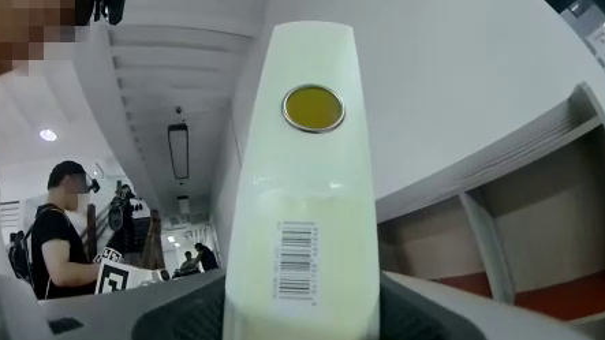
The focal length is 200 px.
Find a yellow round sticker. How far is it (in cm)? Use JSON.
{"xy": [312, 108], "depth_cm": 10.1}
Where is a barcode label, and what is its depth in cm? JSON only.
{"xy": [297, 260], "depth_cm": 7.7}
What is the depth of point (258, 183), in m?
0.090
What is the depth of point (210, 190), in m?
4.219
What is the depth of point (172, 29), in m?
1.245
